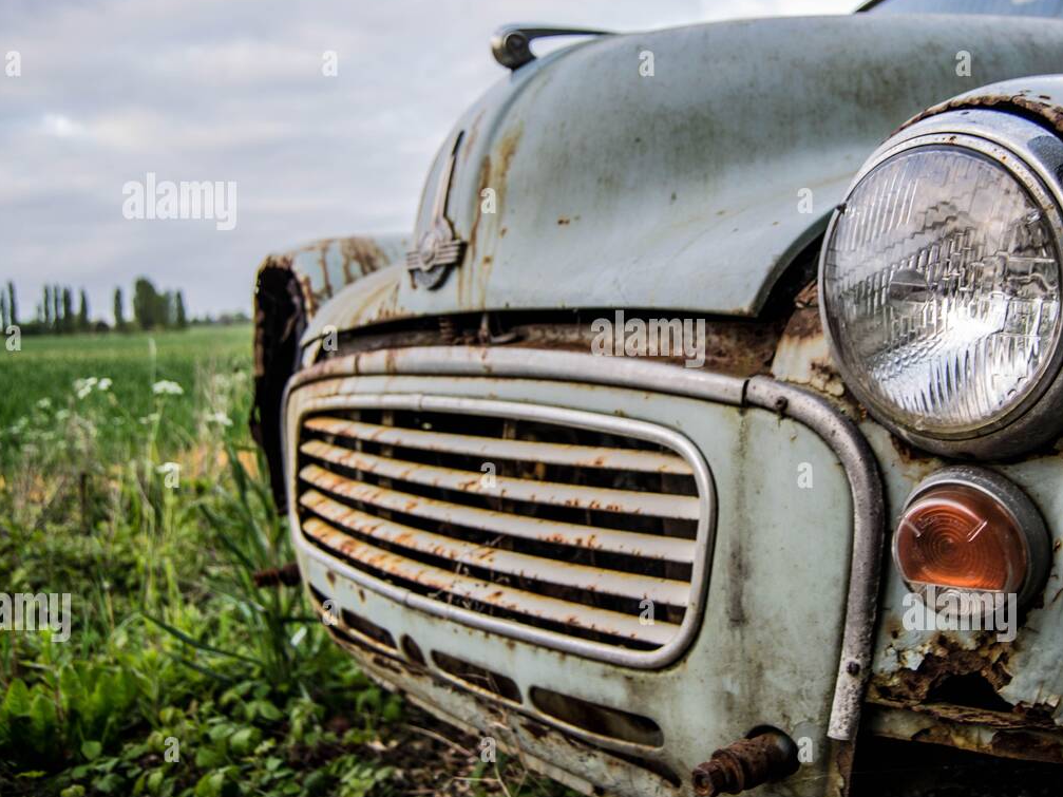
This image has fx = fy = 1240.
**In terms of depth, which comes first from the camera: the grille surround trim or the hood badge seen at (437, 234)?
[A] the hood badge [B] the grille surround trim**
[B]

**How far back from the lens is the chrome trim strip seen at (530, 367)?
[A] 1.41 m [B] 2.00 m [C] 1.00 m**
[A]

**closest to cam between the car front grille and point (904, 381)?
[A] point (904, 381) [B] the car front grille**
[A]

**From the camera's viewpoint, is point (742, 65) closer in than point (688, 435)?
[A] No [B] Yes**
[A]

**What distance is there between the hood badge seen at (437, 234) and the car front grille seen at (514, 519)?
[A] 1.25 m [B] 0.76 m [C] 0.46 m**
[C]

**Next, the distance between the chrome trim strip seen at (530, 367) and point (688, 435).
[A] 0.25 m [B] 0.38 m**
[A]

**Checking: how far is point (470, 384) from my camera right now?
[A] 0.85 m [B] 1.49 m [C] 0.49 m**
[B]

